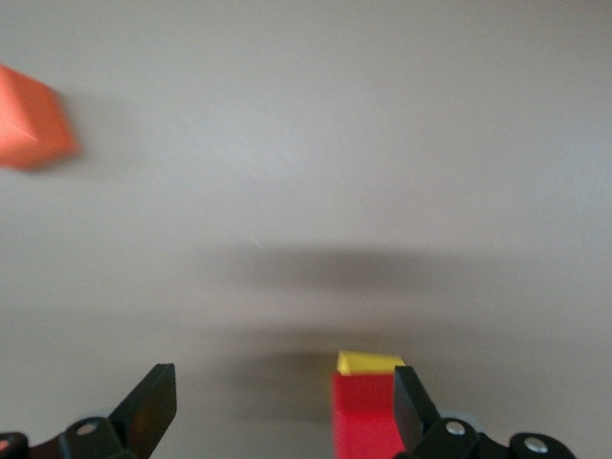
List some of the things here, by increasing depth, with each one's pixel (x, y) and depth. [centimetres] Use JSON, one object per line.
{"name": "red block", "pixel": [364, 426], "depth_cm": 20.9}
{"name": "orange block", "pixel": [34, 131], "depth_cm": 23.6}
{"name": "yellow block", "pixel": [349, 362], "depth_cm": 28.3}

